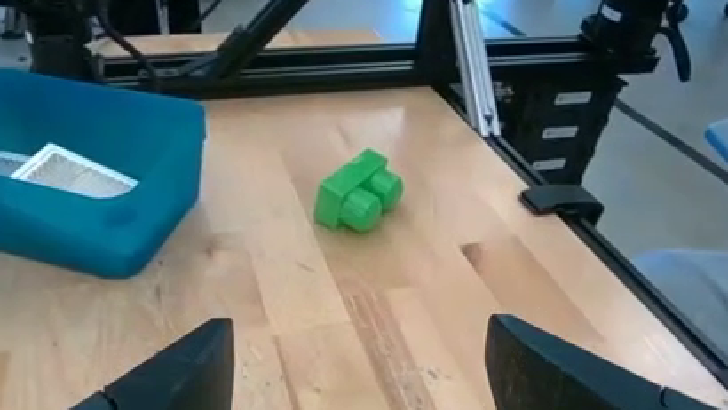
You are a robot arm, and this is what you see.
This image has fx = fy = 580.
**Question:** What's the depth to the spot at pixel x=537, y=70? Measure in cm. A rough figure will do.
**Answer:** Looking through the camera, the spot at pixel x=537, y=70 is about 65 cm away.

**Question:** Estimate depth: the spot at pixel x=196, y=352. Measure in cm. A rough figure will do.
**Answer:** Measured from the camera, the spot at pixel x=196, y=352 is 9 cm away.

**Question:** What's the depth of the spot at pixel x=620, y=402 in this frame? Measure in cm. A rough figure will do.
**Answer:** The range from the camera to the spot at pixel x=620, y=402 is 7 cm.

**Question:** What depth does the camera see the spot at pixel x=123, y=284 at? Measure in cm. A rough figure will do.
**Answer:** The camera sees the spot at pixel x=123, y=284 at a depth of 33 cm.

